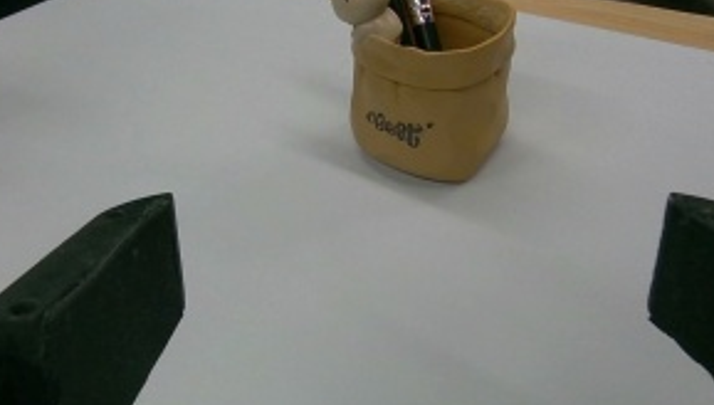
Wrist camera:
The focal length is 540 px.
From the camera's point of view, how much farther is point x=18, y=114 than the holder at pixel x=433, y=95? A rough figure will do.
approx. 14 cm

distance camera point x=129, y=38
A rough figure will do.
approx. 46 cm

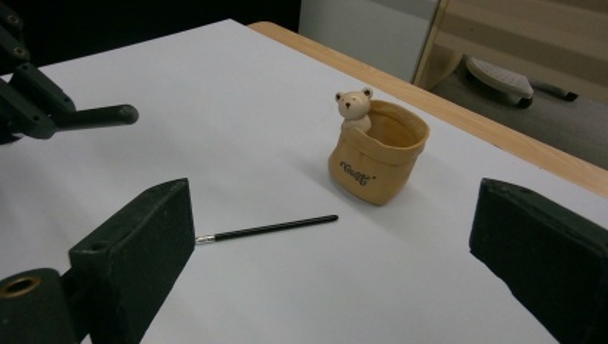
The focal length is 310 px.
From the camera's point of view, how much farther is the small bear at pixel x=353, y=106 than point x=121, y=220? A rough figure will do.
approx. 20 cm

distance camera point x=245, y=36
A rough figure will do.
approx. 59 cm

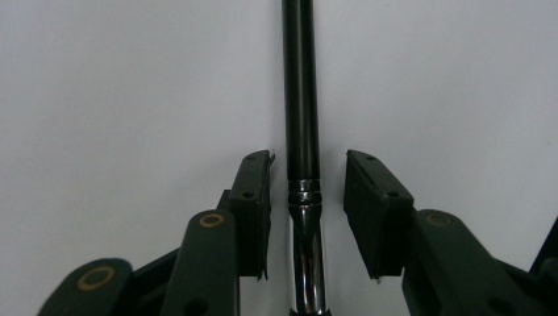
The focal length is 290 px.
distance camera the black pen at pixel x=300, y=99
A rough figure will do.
approx. 9 cm

